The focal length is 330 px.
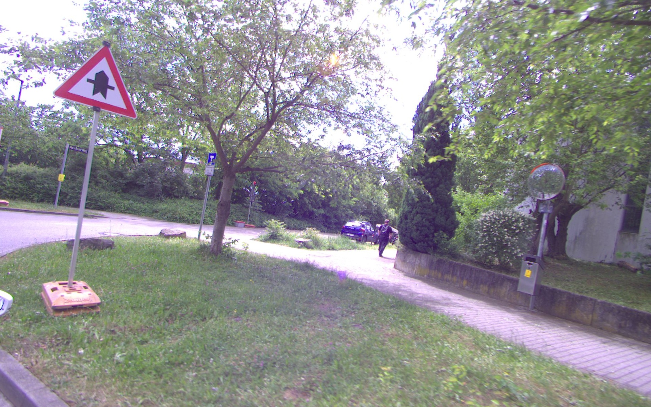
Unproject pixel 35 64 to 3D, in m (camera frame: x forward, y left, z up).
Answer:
(4.19, 3.65, 1.78)

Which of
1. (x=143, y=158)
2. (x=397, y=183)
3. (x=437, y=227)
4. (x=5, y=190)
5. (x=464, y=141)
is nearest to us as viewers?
(x=464, y=141)

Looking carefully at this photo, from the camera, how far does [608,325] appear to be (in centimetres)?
659

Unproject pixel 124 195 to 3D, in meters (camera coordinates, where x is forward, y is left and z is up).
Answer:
(19.48, 11.79, 0.94)

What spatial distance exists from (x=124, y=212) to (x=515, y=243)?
18498 millimetres

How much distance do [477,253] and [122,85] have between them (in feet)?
32.0

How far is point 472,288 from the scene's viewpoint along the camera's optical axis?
9.16m

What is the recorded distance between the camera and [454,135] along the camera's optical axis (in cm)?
332

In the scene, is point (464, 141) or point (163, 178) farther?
point (163, 178)

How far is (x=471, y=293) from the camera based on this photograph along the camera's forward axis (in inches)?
354

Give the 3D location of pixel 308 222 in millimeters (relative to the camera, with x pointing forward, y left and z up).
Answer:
(30546, 1744, -836)

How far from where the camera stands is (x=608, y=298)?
7.27m

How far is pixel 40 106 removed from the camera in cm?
2473

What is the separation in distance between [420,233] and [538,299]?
3.82 metres

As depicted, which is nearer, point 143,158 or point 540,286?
point 540,286

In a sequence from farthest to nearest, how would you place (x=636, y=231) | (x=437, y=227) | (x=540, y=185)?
(x=636, y=231), (x=437, y=227), (x=540, y=185)

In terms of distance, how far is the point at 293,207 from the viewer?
31.4 m

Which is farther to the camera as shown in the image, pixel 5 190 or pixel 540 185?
pixel 5 190

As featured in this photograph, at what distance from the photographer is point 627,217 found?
40.1 feet

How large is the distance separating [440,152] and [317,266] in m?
5.41

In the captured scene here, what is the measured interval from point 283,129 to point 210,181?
19360 millimetres

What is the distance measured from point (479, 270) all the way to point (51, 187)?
20.3m

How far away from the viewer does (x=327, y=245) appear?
15677 millimetres
